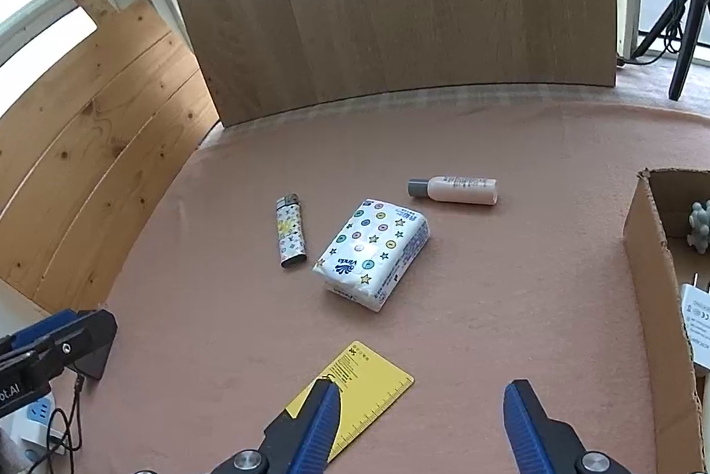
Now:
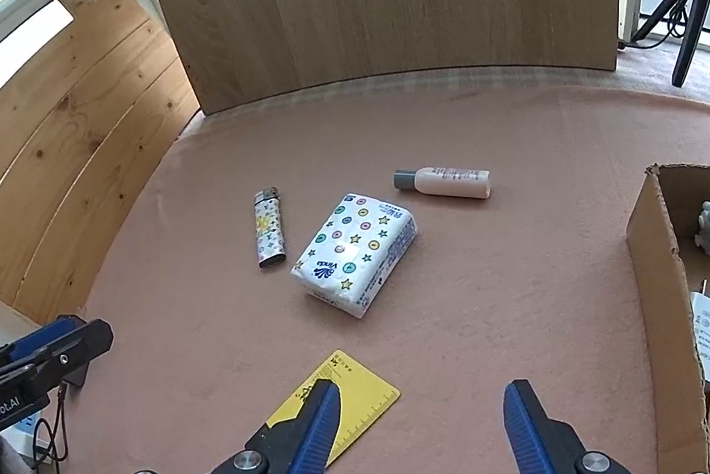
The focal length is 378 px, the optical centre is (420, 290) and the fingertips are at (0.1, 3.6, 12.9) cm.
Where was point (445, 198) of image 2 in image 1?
[456, 205]
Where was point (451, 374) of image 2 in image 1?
[461, 362]
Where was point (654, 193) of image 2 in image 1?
[644, 194]
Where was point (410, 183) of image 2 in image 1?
[424, 190]
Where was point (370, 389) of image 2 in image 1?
[386, 376]
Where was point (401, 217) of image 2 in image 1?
[416, 220]
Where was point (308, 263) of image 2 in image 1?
[329, 261]
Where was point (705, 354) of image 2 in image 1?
[697, 340]
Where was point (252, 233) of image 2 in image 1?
[274, 235]
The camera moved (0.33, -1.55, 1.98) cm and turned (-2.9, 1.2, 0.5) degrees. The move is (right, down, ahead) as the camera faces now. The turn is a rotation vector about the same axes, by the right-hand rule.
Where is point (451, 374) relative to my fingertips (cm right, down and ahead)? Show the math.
Match in image 1: (461, 362)
Lens distortion: small
Without the rotation = (461, 362) rotated by (2.9, -1.2, -0.5) degrees = (453, 342)
Shift in y = 342 - 374 = -32 px
Pixels from centre = 342 - 290 = 52 px
Depth = (focal length * move down - pixels from centre * move ahead) / shift = (378 * (-1.55) - 52 * 1.98) / (-32) = (-585.9 - 102.96) / (-32) = -688.86 / (-32) = 21.5 cm
Right of the camera = (x - centre x) * depth / focal length = (451 - 420) * 21.5 / 378 = 1.8 cm
Down from the camera = (y - centre y) * depth / focal length = (374 - 290) * 21.5 / 378 = 4.8 cm
Offset = (right, down, depth) - fingertips = (1.8, 4.8, 21.5) - (0.1, 3.6, 12.9) = (1.7, 1.2, 8.6) cm
Would the fingertips close on that exact spot? no
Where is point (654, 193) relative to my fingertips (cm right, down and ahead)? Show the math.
Match in image 1: (644, 194)
Lens distortion: noticeable, but triangulation still works here
Without the rotation = (644, 194) rotated by (2.9, -1.2, -0.5) degrees = (636, 173)
Shift in y = 173 - 193 = -20 px
Pixels from centre = 173 - 290 = -117 px
Depth = (focal length * move down - pixels from centre * move ahead) / shift = (378 * (-1.55) - (-117) * 1.98) / (-20) = (-585.9 - (-231.66)) / (-20) = -354.24 / (-20) = 17.7 cm
Right of the camera ≈ 13.1 cm
Down from the camera ≈ -5.4 cm
Offset = (right, down, depth) - fingertips = (13.1, -5.4, 17.7) - (0.1, 3.6, 12.9) = (13.0, -9.0, 4.8) cm
Would the fingertips close on that exact spot? no
